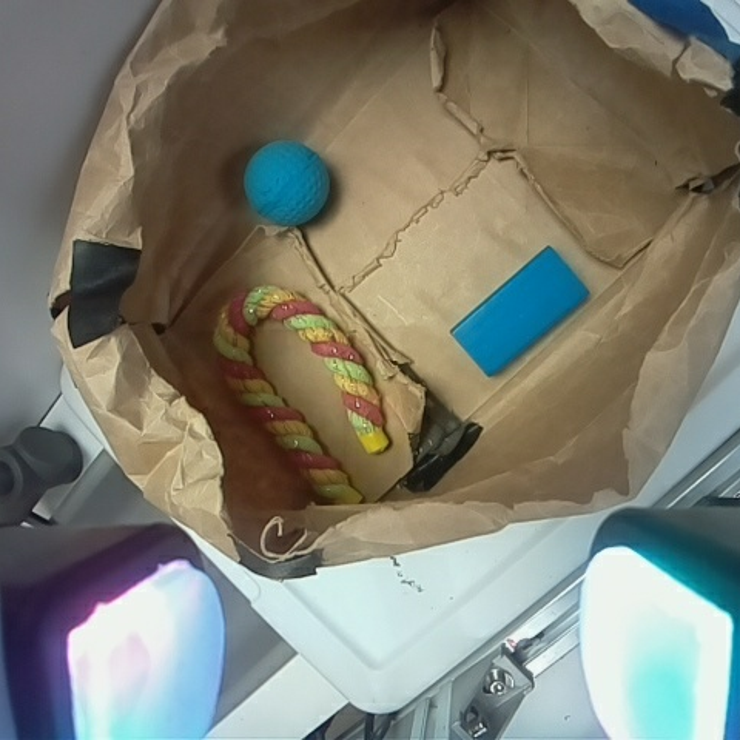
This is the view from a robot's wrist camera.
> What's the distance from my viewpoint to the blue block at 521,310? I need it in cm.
Estimated at 24.3 centimeters.
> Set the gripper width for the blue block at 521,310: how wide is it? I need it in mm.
Maybe 31 millimeters.
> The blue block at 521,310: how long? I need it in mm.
Roughly 63 millimeters.
